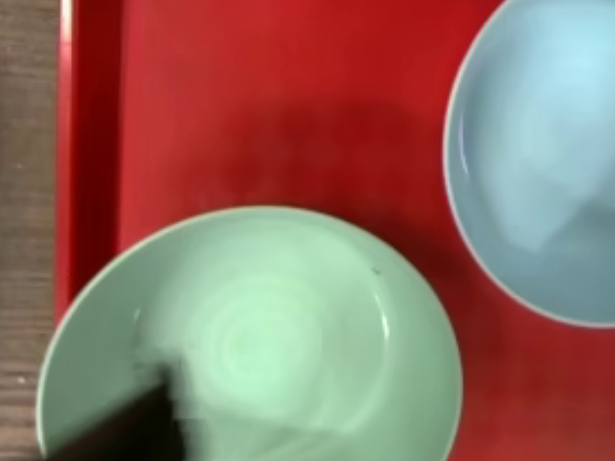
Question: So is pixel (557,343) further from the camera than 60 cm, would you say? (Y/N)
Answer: N

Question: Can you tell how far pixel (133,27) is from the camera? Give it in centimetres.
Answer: 24.2 cm

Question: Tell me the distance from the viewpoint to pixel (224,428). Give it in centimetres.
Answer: 27.4 cm

